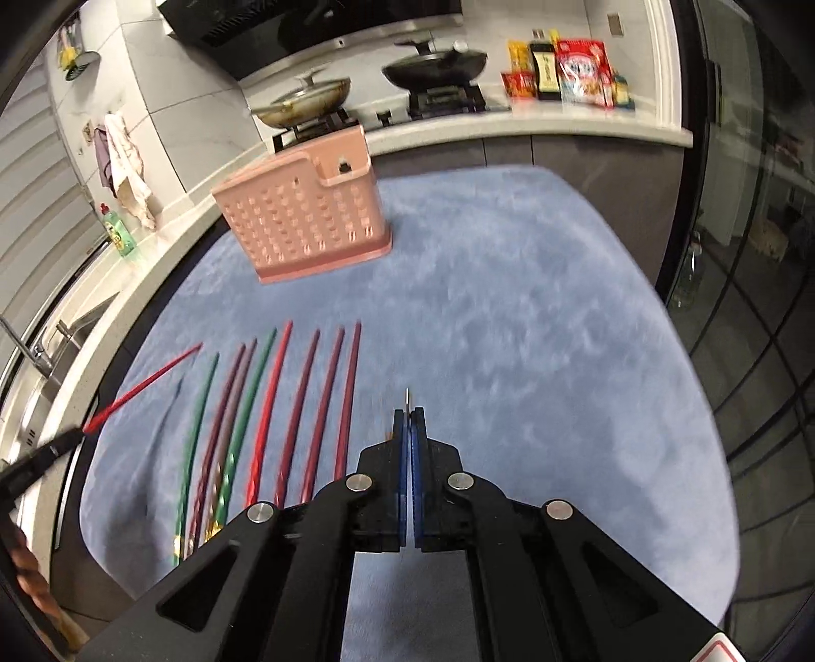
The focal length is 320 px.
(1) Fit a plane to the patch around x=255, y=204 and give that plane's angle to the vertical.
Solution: 0 degrees
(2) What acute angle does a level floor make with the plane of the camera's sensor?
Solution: 44 degrees
